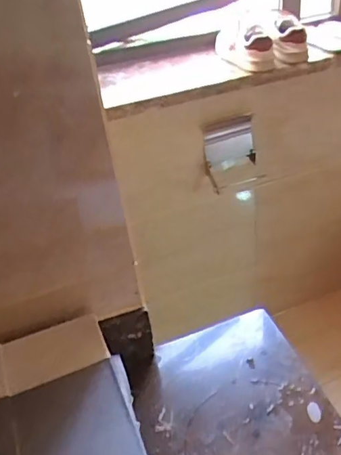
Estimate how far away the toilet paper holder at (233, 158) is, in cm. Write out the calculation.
Endpoints: (224, 119), (237, 185)
True size ≈ 16.3 cm
Size in the image = √((237 - 224)² + (185 - 119)²) = 67 px
Focal length ≈ 500 px
Depth = focal length · true size / size in the image = 500 · 16.3 / 67 = 121.6 cm
